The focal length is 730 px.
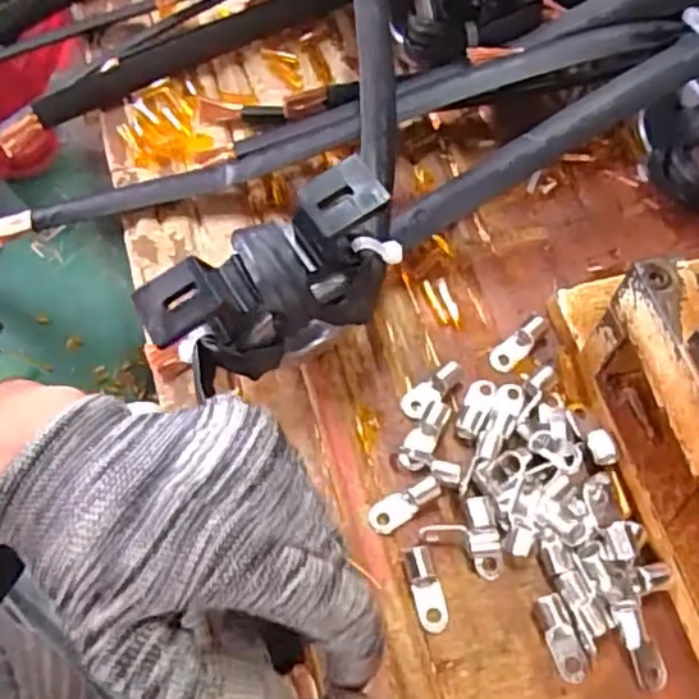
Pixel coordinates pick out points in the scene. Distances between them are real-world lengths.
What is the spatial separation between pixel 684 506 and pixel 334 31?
325 mm

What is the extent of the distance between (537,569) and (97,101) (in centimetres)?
33.4

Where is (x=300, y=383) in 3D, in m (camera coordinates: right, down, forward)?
(-0.023, 0.016, 0.339)

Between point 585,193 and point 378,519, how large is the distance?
21.0cm

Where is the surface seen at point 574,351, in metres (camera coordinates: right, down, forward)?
(0.104, 0.001, 0.337)

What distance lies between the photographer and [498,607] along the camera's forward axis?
0.293 meters

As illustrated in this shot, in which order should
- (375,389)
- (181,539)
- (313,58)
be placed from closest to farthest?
(181,539) → (375,389) → (313,58)

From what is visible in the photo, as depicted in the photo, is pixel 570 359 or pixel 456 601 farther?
pixel 570 359

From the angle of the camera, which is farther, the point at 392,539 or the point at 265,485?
the point at 392,539

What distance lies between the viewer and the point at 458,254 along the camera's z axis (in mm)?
373

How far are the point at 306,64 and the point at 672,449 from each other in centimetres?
30.2

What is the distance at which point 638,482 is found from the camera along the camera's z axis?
30.6cm

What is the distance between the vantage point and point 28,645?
36.1 cm

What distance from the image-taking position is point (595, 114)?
1.084 feet

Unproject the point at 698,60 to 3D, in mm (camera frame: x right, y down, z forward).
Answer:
(159, -132, 334)

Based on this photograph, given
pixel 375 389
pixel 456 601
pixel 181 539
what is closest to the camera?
pixel 181 539

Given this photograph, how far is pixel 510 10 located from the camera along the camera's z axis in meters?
0.392

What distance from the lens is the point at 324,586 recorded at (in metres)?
0.204

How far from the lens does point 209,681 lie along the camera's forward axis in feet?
0.646

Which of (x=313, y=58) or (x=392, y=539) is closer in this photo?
(x=392, y=539)

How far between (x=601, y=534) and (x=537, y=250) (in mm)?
150

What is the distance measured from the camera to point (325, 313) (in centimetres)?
29.5

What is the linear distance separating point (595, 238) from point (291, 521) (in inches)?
9.64
